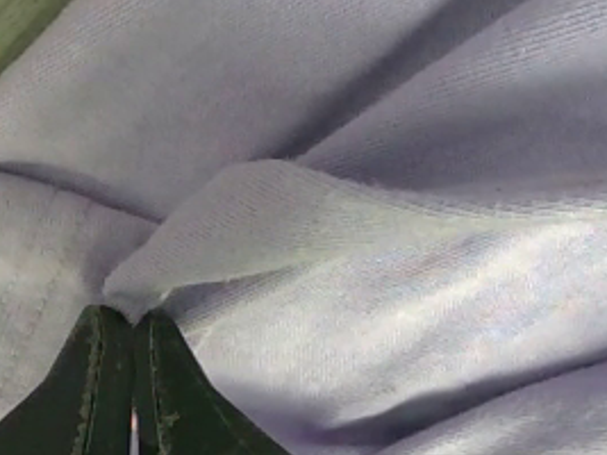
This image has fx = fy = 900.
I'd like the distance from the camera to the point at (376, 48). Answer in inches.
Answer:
5.1 in from the camera.
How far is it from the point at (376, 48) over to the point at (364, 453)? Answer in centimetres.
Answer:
I'd say 10.1 cm.
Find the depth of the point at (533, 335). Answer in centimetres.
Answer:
It's about 16.8 cm away.
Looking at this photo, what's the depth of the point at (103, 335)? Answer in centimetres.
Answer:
Roughly 12.2 cm from the viewpoint.
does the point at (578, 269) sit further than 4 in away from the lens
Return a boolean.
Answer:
true
